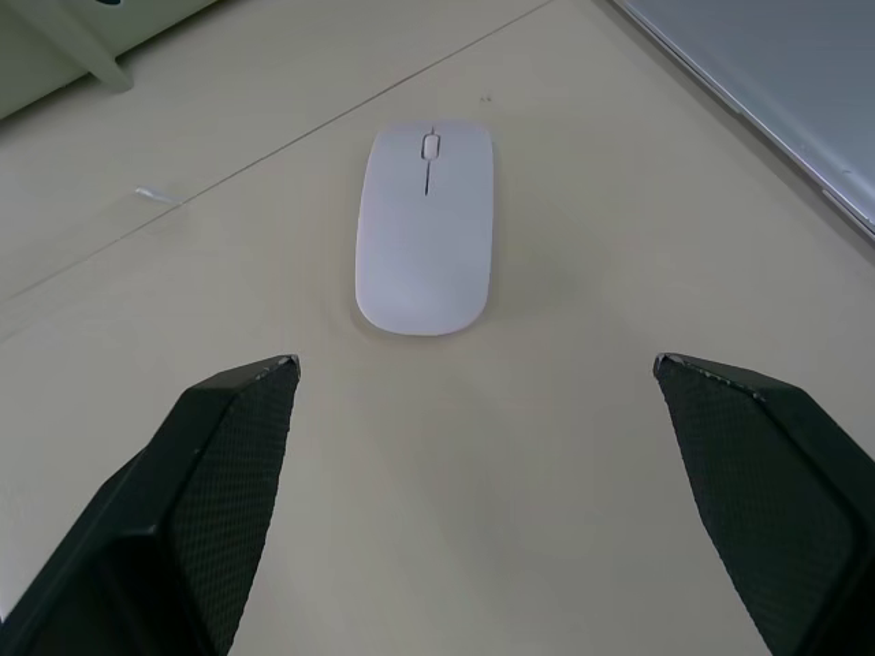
the mouse aperture needed:
2.5 inches.
